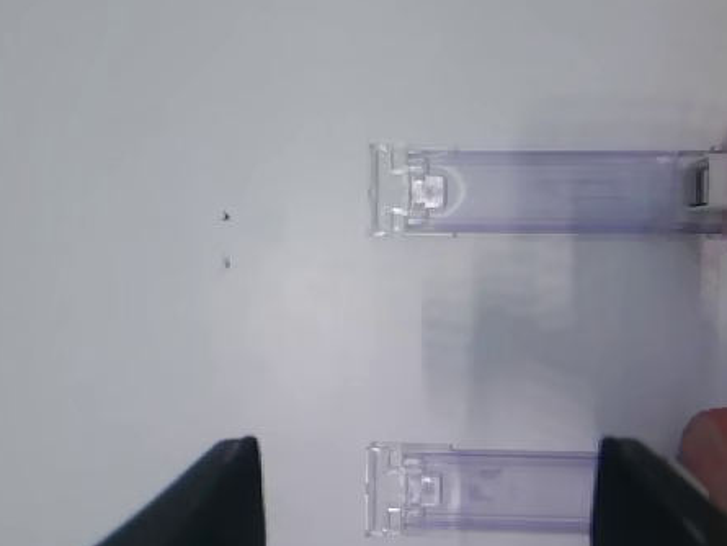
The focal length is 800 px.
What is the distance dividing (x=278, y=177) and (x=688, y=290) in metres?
0.180

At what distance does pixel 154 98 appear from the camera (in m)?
0.356

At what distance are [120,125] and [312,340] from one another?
125 mm

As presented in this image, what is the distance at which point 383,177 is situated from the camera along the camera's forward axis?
1.125 feet

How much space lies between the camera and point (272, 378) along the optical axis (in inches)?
13.85

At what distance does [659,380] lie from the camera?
0.329 m

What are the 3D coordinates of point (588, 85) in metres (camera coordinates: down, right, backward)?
(-0.078, 0.094, -0.329)

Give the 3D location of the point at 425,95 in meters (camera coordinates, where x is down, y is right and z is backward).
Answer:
(-0.075, 0.026, -0.339)

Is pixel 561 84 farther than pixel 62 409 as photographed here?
No

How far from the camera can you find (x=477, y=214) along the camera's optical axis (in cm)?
33.8

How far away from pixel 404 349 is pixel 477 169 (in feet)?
0.273

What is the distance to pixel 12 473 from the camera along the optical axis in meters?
0.369

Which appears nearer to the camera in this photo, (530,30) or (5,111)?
(530,30)

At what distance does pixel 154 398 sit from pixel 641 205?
0.740 feet

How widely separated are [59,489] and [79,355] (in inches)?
2.37

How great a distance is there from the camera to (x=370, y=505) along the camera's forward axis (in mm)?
348

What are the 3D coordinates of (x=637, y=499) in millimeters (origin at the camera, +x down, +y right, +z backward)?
(28, 33, -95)

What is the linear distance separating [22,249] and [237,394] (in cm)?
11.4

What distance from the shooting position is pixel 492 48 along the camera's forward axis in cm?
33.4

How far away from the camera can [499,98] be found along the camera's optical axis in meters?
0.335
